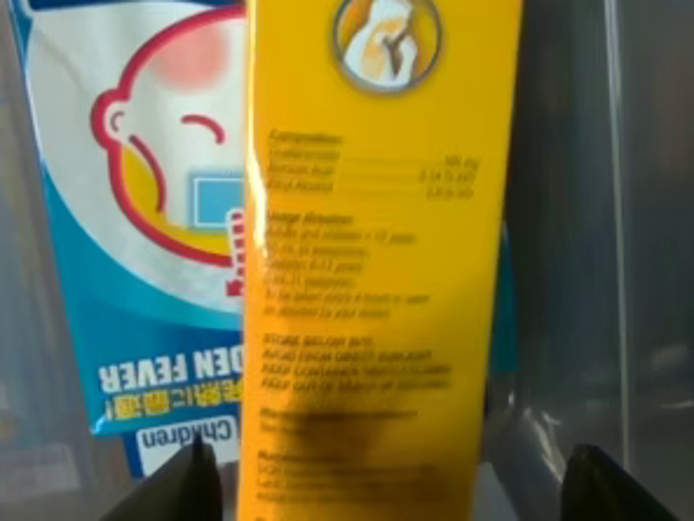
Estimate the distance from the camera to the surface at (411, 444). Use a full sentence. The distance between the camera and the surface at (411, 444) comes out to 0.118 meters.
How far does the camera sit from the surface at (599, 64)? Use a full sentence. Measured from the camera, the surface at (599, 64) is 0.199 meters away.
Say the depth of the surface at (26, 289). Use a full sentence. Looking through the camera, the surface at (26, 289) is about 0.200 meters away.
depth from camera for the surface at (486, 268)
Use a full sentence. The range from the camera to the surface at (486, 268) is 0.113 meters.
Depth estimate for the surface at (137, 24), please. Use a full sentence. The camera sees the surface at (137, 24) at a depth of 0.158 meters.
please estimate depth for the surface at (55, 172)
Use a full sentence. From the lens, the surface at (55, 172) is about 0.164 meters away.
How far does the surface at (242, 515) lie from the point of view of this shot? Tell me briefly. The depth of the surface at (242, 515) is 0.117 meters.
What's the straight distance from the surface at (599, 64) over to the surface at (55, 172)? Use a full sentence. The surface at (599, 64) and the surface at (55, 172) are 0.139 meters apart.
